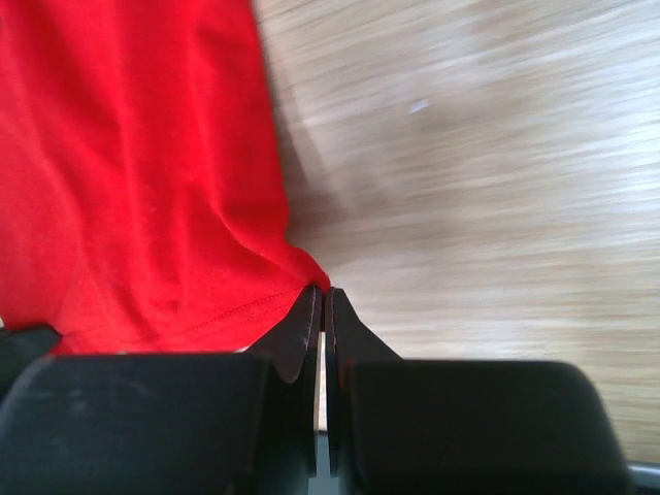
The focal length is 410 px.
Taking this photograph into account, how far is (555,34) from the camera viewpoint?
0.116 m

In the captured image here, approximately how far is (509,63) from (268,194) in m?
0.097

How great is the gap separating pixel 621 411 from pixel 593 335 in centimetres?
3.9

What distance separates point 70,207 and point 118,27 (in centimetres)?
9.4

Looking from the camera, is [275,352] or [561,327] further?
[561,327]

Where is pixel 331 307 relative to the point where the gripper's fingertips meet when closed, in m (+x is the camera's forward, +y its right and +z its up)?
(-0.031, 0.003, 0.000)

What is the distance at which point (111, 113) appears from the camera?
6.91 inches

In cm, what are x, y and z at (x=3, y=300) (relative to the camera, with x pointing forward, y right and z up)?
(24.8, -20.3, -3.3)

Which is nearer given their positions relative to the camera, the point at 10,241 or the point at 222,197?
the point at 222,197

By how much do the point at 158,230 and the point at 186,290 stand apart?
0.031 meters

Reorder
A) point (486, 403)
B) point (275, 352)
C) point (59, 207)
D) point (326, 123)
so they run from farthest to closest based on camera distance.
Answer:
point (59, 207)
point (326, 123)
point (275, 352)
point (486, 403)

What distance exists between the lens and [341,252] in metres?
0.174

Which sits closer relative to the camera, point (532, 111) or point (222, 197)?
point (532, 111)

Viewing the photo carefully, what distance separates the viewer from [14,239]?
230mm

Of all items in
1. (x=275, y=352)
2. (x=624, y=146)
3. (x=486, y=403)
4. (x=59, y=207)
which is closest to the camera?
(x=486, y=403)

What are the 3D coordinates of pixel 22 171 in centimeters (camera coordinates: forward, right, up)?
(20.9, -16.2, 3.9)

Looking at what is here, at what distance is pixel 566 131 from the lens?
12.5 centimetres

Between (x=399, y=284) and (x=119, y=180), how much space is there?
5.40 inches

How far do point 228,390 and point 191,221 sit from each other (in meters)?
0.157

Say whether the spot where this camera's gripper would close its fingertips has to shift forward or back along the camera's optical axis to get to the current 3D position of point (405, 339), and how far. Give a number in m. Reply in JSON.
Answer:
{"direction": "forward", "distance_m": 0.033}

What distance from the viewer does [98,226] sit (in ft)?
0.664

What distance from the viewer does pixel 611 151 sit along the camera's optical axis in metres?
0.123

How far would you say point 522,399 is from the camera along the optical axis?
3.3 centimetres

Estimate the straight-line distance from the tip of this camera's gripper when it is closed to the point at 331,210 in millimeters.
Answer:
37

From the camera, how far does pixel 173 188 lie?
0.581 feet

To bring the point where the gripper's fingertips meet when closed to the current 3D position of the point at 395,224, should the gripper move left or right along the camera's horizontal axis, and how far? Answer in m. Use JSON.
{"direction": "right", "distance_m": 0.028}

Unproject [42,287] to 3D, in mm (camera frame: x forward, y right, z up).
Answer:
(238, -172, -24)
